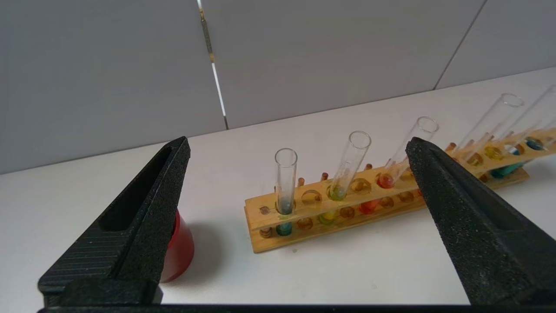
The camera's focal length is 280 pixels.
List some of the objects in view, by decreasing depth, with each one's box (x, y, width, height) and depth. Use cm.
1. wooden test tube rack: [245, 144, 311, 109]; 31.7 cm
2. red cup: [160, 210, 34, 73]; 31.2 cm
3. glass test tube: [275, 148, 23, 88]; 27.0 cm
4. glass test tube: [377, 116, 62, 73]; 24.4 cm
5. glass test tube: [328, 131, 43, 69]; 23.6 cm

